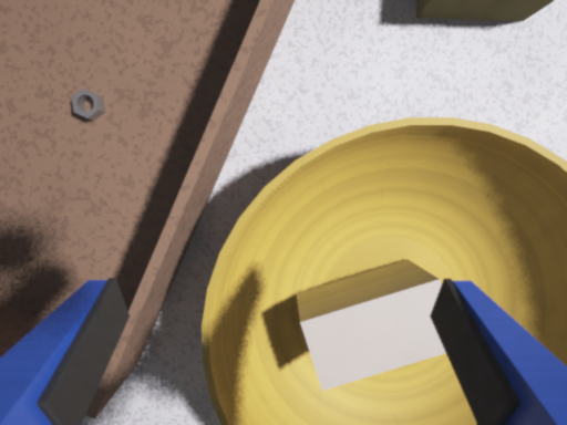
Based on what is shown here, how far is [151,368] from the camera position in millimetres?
196

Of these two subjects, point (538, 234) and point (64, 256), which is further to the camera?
point (64, 256)

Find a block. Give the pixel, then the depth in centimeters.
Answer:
(370, 322), 14.9 centimeters

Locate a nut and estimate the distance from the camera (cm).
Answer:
(81, 101), 17.5 cm

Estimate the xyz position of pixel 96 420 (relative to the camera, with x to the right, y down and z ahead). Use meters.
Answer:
(-0.108, 0.120, 0.198)

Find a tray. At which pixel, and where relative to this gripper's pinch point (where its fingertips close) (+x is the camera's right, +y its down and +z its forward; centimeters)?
(122, 157), offset (-8.4, -5.1, 9.2)

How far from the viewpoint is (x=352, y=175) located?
16.5 centimetres

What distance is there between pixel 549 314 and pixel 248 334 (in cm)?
15.1

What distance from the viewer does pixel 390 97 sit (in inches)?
7.19

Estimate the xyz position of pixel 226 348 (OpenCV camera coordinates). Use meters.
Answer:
(-0.026, 0.062, 0.158)

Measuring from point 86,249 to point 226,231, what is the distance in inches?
2.98

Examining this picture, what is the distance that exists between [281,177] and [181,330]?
114mm

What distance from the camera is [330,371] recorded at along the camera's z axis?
5.94 inches

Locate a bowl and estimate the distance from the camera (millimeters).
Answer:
[369, 223], 184 millimeters

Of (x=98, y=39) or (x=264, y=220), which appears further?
(x=98, y=39)

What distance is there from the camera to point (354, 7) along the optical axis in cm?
17.8

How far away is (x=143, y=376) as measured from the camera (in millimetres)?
196

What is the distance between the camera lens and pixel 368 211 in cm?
18.2

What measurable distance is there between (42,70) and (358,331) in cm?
20.3

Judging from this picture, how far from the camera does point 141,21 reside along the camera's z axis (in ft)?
0.575
